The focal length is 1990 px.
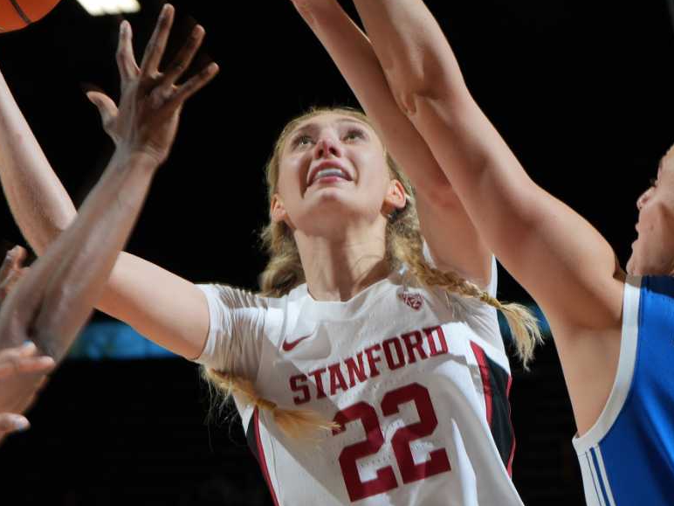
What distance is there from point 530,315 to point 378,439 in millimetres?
487

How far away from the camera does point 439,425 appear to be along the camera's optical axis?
430cm

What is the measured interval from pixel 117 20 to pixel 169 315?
10.7m

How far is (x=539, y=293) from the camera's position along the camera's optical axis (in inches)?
129

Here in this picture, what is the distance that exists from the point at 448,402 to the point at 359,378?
0.20 meters

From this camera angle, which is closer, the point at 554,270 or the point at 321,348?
the point at 554,270

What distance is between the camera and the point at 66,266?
2998mm

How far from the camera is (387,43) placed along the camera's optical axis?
3.50m

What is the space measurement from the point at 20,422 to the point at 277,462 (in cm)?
173

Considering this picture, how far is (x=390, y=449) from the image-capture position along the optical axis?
4268 mm

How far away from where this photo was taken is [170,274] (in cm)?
439

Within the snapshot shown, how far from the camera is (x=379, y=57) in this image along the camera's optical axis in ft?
11.8

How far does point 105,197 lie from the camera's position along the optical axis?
302 centimetres

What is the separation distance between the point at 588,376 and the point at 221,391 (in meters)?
1.66

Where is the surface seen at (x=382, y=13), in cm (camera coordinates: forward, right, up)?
(353, 8, 42)

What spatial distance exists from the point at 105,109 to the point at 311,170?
1162 millimetres

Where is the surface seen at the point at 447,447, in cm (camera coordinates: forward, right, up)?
(427, 23, -41)

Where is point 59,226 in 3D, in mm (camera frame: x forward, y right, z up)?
(4174, -583, 55)

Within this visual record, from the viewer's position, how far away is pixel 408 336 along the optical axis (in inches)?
173

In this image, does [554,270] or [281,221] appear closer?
[554,270]
